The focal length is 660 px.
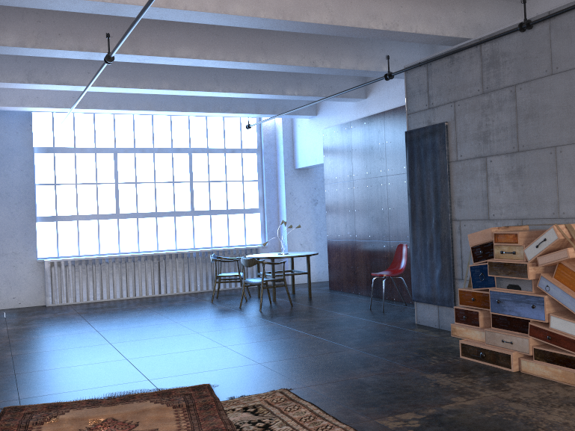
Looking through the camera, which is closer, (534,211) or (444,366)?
(444,366)

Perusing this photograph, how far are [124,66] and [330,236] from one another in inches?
203

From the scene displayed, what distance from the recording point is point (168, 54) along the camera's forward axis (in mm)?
8086

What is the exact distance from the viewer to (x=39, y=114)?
1283 cm

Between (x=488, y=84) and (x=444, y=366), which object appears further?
(x=488, y=84)

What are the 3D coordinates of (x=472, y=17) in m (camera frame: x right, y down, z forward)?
(2.17, -2.34, 7.68)

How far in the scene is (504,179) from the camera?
6.95m

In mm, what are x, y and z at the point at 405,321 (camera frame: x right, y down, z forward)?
(1574, 1412, 8764)

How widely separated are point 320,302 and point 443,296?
11.2 ft

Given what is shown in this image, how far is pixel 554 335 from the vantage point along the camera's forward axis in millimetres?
5424

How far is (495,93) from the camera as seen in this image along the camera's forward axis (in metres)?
7.02

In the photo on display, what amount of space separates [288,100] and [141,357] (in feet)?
23.2

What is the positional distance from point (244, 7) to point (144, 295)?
798 cm

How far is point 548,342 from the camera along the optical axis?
549 cm

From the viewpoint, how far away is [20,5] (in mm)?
6028

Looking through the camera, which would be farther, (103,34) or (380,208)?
(380,208)

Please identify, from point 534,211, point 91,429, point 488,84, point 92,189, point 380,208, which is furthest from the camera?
point 92,189

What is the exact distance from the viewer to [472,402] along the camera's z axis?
4.96 meters

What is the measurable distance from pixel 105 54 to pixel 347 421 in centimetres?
529

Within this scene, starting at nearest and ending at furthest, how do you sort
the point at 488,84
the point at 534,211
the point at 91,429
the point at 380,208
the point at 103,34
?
the point at 91,429 → the point at 534,211 → the point at 488,84 → the point at 103,34 → the point at 380,208

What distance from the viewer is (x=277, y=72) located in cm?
1082

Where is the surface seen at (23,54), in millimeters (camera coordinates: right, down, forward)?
(-3025, -1854, 7715)

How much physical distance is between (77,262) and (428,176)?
7.46 m
